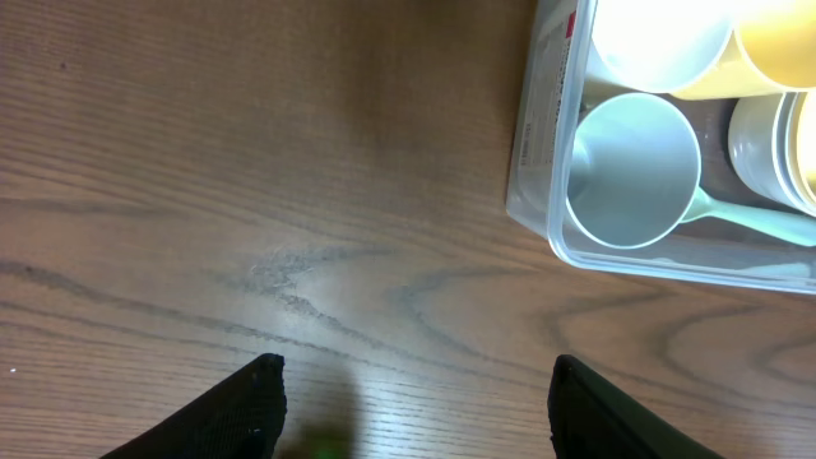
### how much do we shift the wrist sideways to center the fingers on the container seen at x=672, y=259
Answer in centimetres.
Estimate: 13.9cm to the right.

### The yellow cup seen at x=766, y=65 is on the left or the right of the end effector?
Right, I think.

### What's the along-axis gap between the gripper tips and the yellow cup seen at x=766, y=65 in centimetres?
16.6cm more.

### How far does the TCP still need to travel forward to reach the level of the container seen at x=672, y=259 in centimetres?
About 11.9cm.

